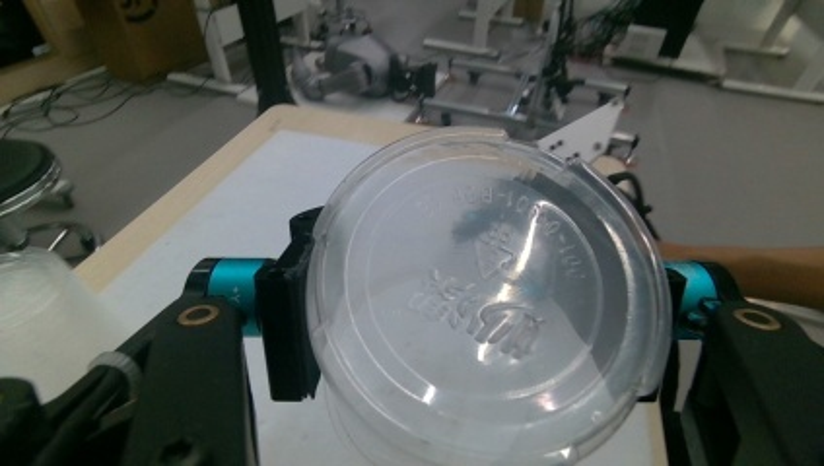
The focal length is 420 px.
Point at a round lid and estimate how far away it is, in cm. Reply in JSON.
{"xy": [488, 301], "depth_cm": 8.4}
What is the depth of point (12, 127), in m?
1.86
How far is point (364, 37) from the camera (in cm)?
197.8
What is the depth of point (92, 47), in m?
2.28
